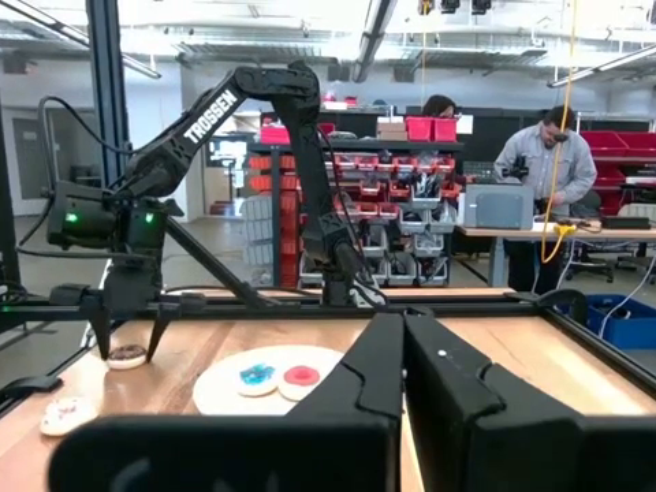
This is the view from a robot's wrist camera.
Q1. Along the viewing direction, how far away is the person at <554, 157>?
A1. 2.383 metres from the camera.

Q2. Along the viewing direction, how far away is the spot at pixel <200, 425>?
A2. 0.035 metres from the camera.

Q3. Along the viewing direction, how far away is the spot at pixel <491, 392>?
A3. 0.062 metres from the camera.

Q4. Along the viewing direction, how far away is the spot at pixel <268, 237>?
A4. 2.836 metres from the camera.

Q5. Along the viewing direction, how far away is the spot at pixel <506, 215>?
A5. 2.358 metres from the camera.

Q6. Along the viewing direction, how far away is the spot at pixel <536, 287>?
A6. 2.700 metres from the camera.

